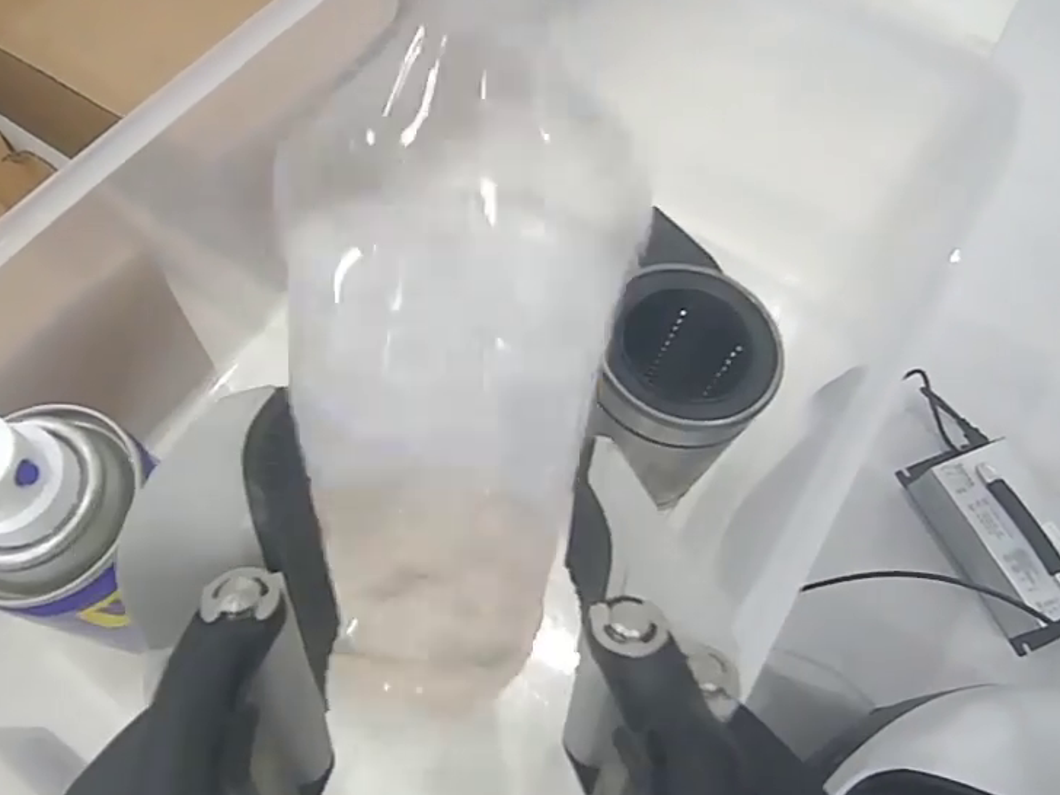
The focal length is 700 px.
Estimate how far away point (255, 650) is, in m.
0.090
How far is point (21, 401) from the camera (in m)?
0.194
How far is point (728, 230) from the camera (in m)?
0.289
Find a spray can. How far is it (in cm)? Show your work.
Location: (34, 491)
Edges: (30, 616), (44, 405)
Size in the image = sqrt((44 - 30)^2 + (616 - 405)^2) = 211 px
Physical size: about 4.1 cm
Depth = focal length * physical size / size in the image = 700 * 4.1 / 211 = 13.6 cm
